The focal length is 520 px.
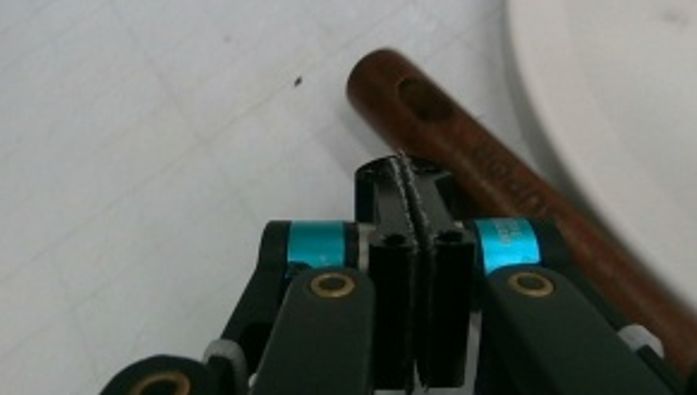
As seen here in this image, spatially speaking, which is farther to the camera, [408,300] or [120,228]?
[120,228]

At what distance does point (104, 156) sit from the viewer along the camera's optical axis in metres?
0.146

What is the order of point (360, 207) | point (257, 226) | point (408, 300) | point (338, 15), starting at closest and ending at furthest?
1. point (408, 300)
2. point (360, 207)
3. point (257, 226)
4. point (338, 15)

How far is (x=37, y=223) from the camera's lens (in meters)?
0.141

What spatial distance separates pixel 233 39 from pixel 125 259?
0.235 feet

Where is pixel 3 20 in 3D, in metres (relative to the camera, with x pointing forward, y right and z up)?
(0.189, -0.128, 0.066)

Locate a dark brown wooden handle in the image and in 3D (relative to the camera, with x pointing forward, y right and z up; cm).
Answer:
(508, 192), at (9.2, 2.8, 0.1)

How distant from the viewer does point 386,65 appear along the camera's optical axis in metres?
0.119

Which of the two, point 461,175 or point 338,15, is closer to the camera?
point 461,175

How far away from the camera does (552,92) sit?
11.0cm

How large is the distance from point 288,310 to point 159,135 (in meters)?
0.098

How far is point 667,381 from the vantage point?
58mm

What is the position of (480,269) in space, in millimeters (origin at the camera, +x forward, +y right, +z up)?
(77, 19, -11)

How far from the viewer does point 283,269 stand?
8.1cm

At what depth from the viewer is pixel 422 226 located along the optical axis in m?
0.080

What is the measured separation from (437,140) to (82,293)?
0.309 feet

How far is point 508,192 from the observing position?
9.2 centimetres
